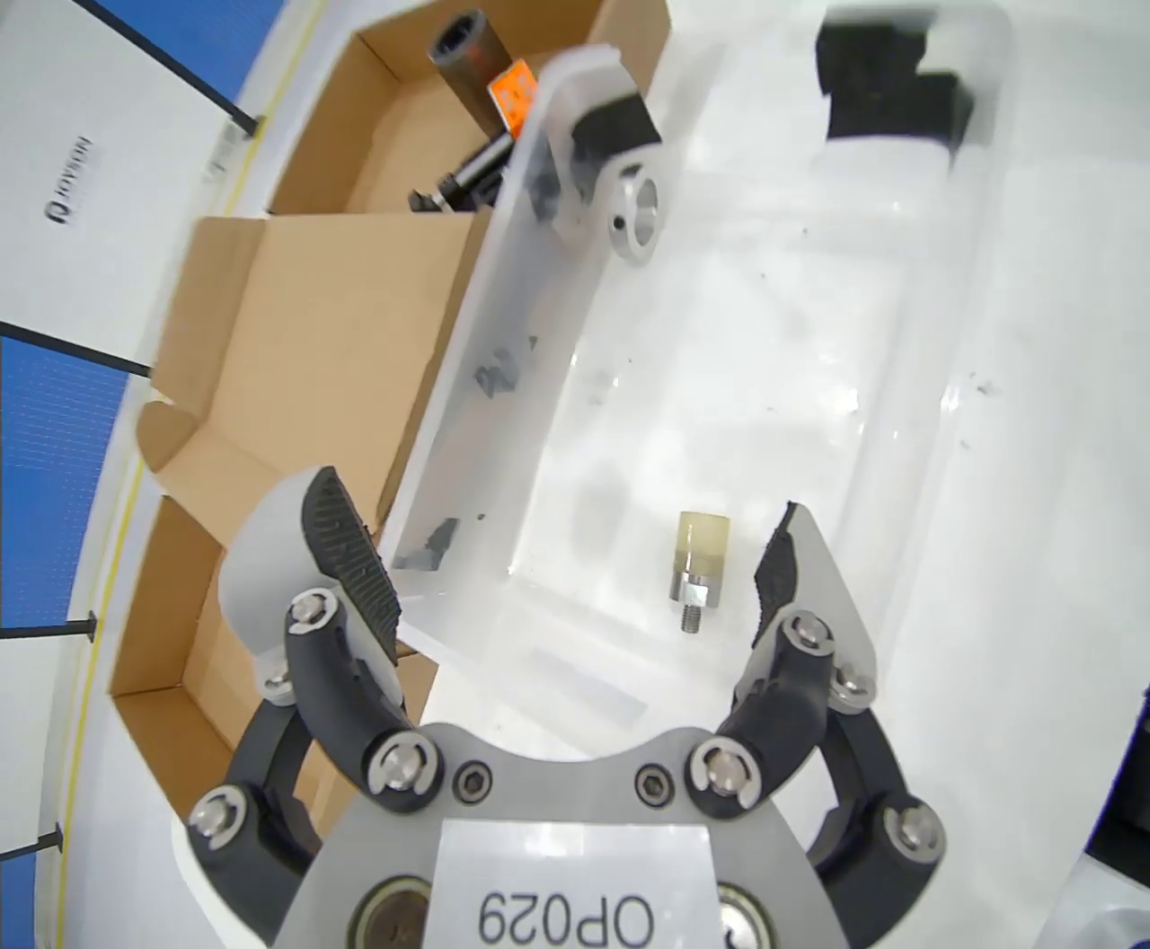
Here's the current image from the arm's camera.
What's the camera depth reading for the black block at [884, 87] (inches)? The camera is separated from the black block at [884, 87] by 6.3 inches.
With the gripper opened to 0.4 inches, will the small cream-and-metal stud at [698, 565] fit between the fingers? nope
The length of the small cream-and-metal stud at [698, 565] is what (inches)? Measured end to end, the small cream-and-metal stud at [698, 565] is approximately 2.4 inches.
i need the depth for the small cream-and-metal stud at [698, 565]
[inches] The small cream-and-metal stud at [698, 565] lies at roughly 8.4 inches from the camera.
